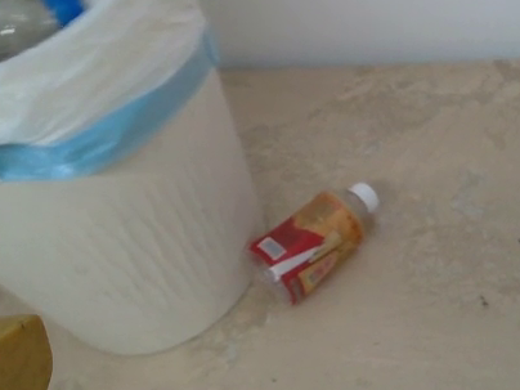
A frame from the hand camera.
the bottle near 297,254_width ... 59 millimeters
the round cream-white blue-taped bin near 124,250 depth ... 338 millimeters
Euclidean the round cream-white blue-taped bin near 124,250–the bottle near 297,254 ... 142 millimeters
